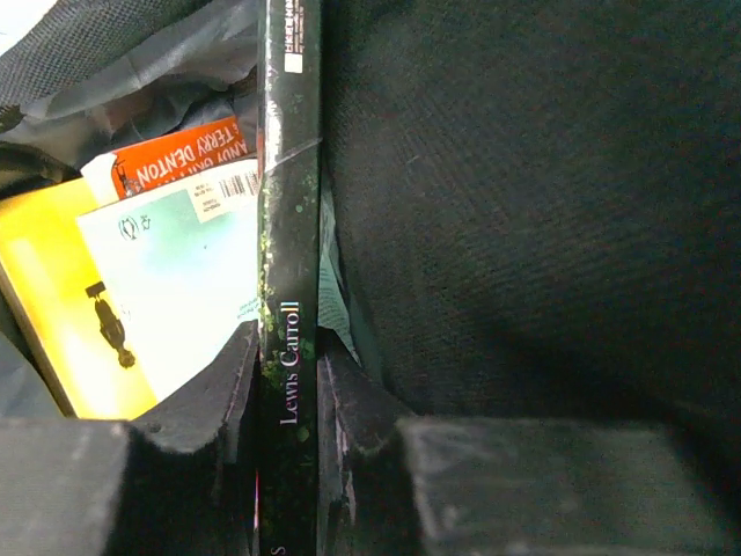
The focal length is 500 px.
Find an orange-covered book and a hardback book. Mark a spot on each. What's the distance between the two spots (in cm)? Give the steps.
Orange-covered book: pixel (175, 156), depth: about 27.2 cm
Hardback book: pixel (290, 174), depth: about 10.5 cm
Difference in the image plane: about 7.9 cm
Depth difference = 27.2 - 10.5 = 16.7 cm
Straight-line distance = sqrt(difference in the image plane^2 + depth difference^2) = sqrt(7.9^2 + 16.7^2) = 18.5 cm
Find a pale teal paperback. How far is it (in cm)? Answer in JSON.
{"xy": [175, 265], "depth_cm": 25.3}
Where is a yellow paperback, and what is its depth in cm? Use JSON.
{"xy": [42, 278], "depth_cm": 25.8}
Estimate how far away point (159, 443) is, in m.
0.041
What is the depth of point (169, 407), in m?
0.086
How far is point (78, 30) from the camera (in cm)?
13.4
